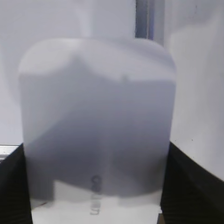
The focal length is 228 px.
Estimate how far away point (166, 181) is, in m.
0.099
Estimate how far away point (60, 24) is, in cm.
24.1
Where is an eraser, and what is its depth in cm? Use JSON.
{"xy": [97, 121], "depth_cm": 9.4}
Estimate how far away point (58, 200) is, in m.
0.104
